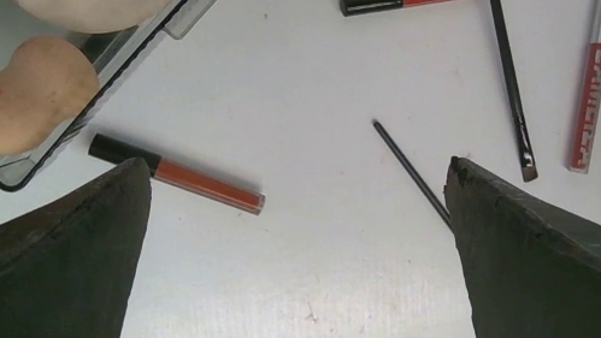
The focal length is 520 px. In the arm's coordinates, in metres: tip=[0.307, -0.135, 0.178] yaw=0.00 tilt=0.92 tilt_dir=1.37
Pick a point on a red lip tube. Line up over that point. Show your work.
Red lip tube: pixel (599, 47)
Going straight down, the gripper lands at: (231, 140)
Error right in the image ~ 0.259 m
Error up in the image ~ 0.062 m
Image right, in the arm's axes = (cos(yaw), sin(yaw)) = (cos(0.00), sin(0.00)) = (1.000, 0.000)
Image up, in the arm's axes = (-sin(yaw), cos(yaw)) = (0.000, 1.000)
Move = error right * image right + error up * image up = 0.259 * (1.000, 0.000) + 0.062 * (0.000, 1.000) = (0.259, 0.062) m
Goal = tip + move = (0.307, -0.135) + (0.259, 0.062) = (0.566, -0.073) m
Distance to move = sqrt(0.259**2 + 0.062**2) = 0.266 m
Lined up to begin with (within 0.02 m)? 0.266 >= 0.02, so no
